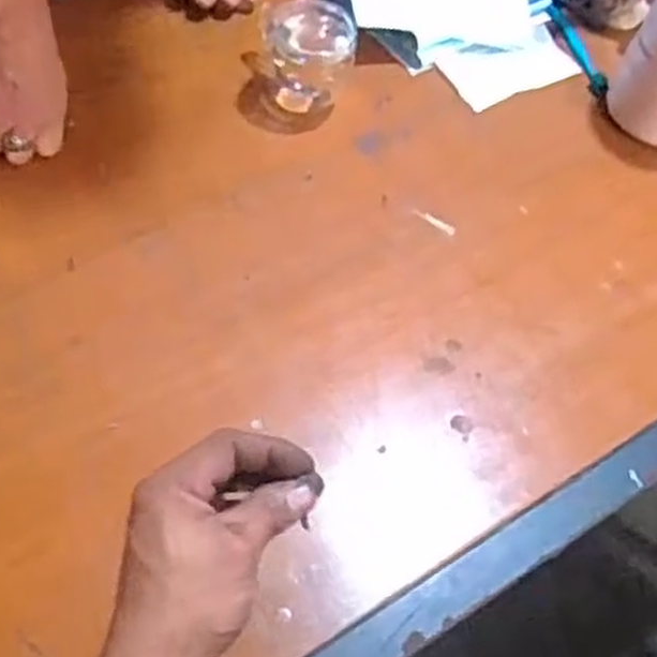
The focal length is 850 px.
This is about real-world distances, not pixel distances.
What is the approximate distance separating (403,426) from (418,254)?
0.660ft

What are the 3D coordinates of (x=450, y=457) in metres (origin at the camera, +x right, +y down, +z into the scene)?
(0.098, 0.104, 0.696)

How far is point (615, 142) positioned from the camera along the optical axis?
0.94 meters

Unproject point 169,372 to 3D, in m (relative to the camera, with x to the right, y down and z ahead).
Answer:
(-0.133, 0.037, 0.710)

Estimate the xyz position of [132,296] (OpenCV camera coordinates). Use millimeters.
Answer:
(-174, -28, 749)

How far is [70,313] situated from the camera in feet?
2.40

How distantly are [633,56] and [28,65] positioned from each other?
61.3 centimetres

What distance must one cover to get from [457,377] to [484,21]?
0.50 m

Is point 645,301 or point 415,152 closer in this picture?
point 645,301

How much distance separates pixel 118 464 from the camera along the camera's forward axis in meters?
0.65

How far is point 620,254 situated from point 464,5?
0.38 meters

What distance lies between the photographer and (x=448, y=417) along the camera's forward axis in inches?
28.09

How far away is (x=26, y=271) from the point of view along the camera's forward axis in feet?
2.47

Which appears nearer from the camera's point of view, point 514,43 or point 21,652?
point 21,652

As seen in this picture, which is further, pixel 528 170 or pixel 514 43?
pixel 514 43

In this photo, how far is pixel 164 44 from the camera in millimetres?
927

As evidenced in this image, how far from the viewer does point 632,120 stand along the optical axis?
941 millimetres

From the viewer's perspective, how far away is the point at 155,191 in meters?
0.82

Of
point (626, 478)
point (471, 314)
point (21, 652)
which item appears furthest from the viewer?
point (471, 314)

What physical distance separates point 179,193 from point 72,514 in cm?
33.5

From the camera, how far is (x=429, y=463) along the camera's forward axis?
27.30 inches

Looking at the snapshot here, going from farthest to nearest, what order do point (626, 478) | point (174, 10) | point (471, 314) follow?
point (174, 10) > point (471, 314) > point (626, 478)

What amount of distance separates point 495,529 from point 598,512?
9.1cm
